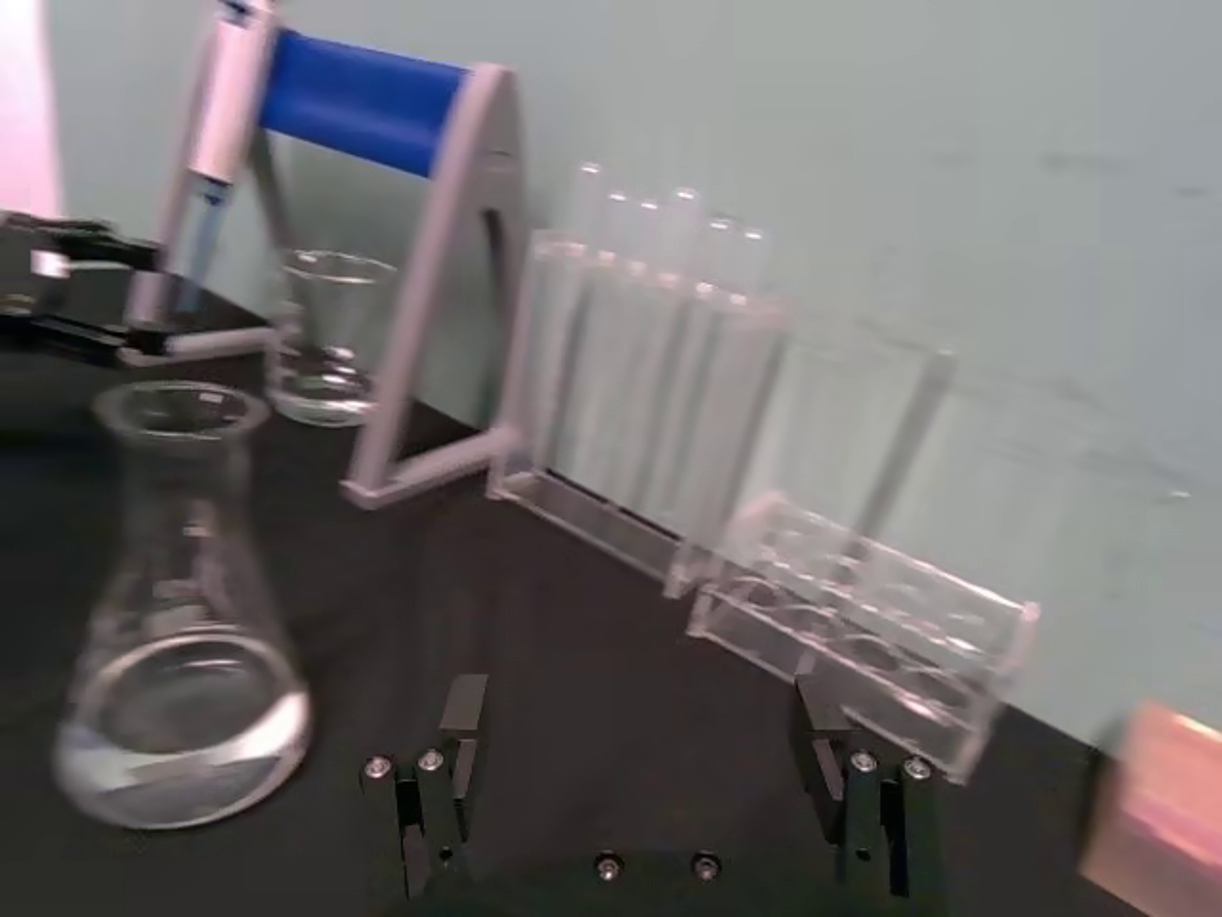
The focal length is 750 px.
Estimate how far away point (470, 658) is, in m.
0.376
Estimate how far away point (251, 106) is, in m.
0.523
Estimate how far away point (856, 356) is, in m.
0.438
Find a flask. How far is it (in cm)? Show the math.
Location: (184, 614)
Endpoints: (171, 828), (227, 386)
Size in pixels = sqrt((227 - 171)^2 + (828 - 386)^2) = 446 px
Real size ≈ 15.7 cm
Distance from the camera = focal length * real size / size in pixels = 750 * 15.7 / 446 = 26.4 cm
